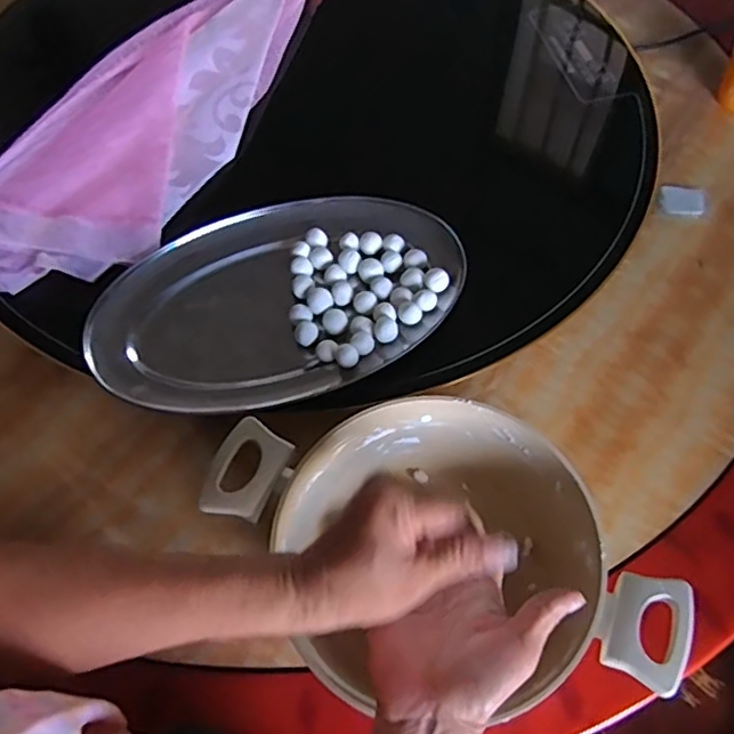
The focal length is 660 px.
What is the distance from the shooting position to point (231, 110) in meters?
0.70

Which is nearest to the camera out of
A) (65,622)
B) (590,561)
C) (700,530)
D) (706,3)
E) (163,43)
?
(65,622)

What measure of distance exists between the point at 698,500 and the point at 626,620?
18.1 centimetres

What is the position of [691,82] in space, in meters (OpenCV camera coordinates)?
(0.400, -0.350, 0.808)

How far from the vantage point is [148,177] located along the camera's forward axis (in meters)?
0.65

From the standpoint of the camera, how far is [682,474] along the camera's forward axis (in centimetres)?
55.6

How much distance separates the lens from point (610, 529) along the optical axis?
533 millimetres

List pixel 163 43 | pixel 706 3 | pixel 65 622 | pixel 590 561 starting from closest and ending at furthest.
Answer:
pixel 65 622 → pixel 590 561 → pixel 163 43 → pixel 706 3

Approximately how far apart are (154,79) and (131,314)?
27.2cm

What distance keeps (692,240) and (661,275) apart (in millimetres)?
61

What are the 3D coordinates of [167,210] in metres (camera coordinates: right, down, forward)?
(-0.189, -0.147, 0.643)

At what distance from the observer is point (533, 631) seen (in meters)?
0.35

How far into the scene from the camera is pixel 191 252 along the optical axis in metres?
0.62

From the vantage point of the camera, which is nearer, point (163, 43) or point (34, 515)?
point (34, 515)

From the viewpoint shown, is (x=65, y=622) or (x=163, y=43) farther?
(x=163, y=43)

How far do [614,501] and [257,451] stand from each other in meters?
0.30

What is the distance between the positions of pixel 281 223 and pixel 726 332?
0.44m

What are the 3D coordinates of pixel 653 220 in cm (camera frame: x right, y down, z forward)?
(30.8, -15.6, 69.9)

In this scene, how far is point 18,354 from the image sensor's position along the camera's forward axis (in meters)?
0.62

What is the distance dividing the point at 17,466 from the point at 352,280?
0.33 meters

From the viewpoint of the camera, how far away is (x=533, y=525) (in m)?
0.52

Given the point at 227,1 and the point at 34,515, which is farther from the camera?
the point at 227,1

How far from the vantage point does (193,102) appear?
698mm
